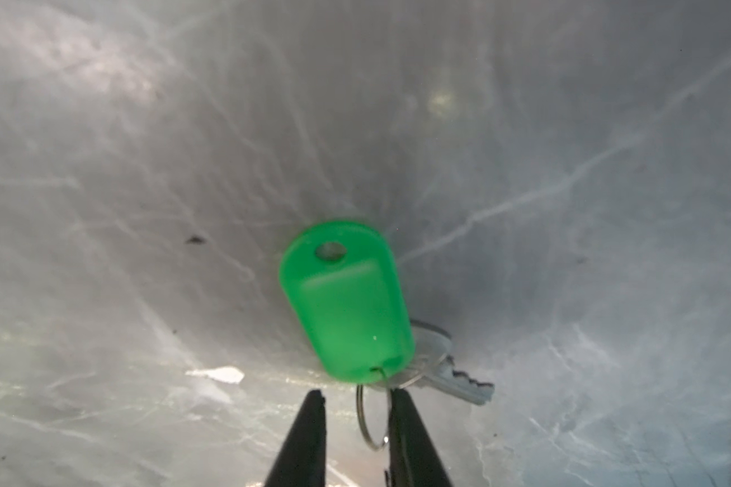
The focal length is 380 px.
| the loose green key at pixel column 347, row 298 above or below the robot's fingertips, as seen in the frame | above |
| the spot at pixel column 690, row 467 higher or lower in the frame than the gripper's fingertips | lower |
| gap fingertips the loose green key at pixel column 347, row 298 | 3.5 cm |
